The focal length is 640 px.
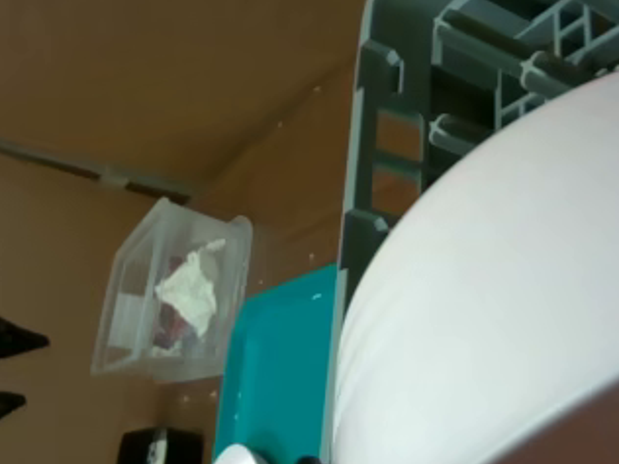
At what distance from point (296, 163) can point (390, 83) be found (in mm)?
354

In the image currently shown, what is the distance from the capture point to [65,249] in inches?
47.56

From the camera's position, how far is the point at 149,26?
0.634 metres

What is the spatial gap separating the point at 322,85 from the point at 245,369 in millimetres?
306

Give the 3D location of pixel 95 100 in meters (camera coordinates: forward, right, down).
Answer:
(0.831, -0.273, -0.167)

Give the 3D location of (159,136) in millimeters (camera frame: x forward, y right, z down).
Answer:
(909, -209, -134)

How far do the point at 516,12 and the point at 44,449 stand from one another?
1076 mm

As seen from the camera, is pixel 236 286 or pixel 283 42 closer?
pixel 283 42

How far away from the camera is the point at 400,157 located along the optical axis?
0.316m

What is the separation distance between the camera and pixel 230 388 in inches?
25.77

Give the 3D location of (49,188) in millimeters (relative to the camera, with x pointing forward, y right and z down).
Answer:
(1216, -486, -80)

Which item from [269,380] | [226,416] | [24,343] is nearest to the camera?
[269,380]

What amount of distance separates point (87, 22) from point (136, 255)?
0.414 metres

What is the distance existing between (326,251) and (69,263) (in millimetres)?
796

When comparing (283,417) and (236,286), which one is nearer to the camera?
(283,417)

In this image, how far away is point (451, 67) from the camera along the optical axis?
0.346 m

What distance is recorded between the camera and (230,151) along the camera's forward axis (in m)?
0.915

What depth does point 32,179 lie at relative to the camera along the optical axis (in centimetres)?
120.3

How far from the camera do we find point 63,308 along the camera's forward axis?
118.0 cm

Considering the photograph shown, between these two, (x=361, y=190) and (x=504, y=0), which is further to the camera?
(x=504, y=0)

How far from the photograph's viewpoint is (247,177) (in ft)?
2.736

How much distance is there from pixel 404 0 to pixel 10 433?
1046 mm

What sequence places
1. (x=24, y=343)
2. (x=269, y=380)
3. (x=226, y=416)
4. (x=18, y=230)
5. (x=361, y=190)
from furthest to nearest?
(x=18, y=230)
(x=24, y=343)
(x=226, y=416)
(x=269, y=380)
(x=361, y=190)
